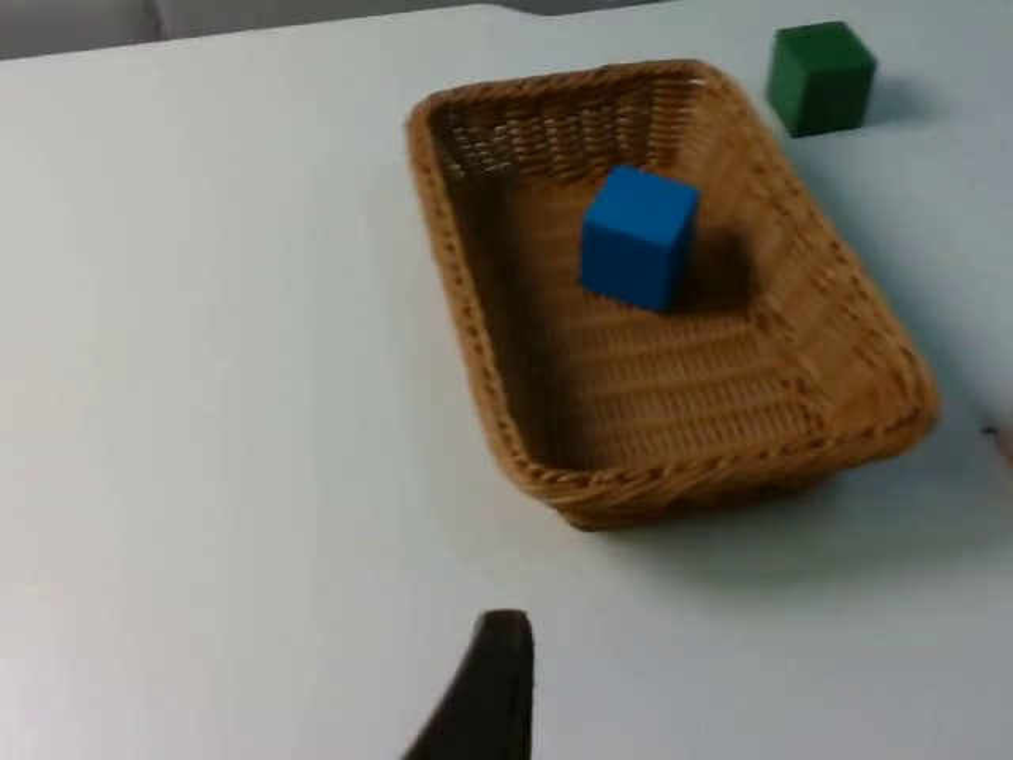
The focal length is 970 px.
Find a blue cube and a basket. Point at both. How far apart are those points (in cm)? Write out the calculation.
Blue cube: pixel (638, 222), depth ≈ 50.5 cm
Basket: pixel (782, 379), depth ≈ 50.3 cm
Difference across the image ≈ 11.0 cm
Depth difference = 50.5 - 50.3 = 0.2 cm
Straight-line distance = √(difference across the image² + depth difference²) = √(11.0² + 0.2²) = 11.0 cm
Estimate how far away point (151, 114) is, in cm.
68.0
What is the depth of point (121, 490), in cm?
48.4
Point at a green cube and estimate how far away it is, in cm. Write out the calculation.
Position in the image: (820, 70)
Edges: (768, 85), (873, 70)
Size in pixels = √((873 - 768)² + (85 - 70)²) = 106 px
Actual size ≈ 6.6 cm
Distance = focal length × actual size / size in pixels = 970 × 6.6 / 106 = 60.4 cm
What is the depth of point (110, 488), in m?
0.484
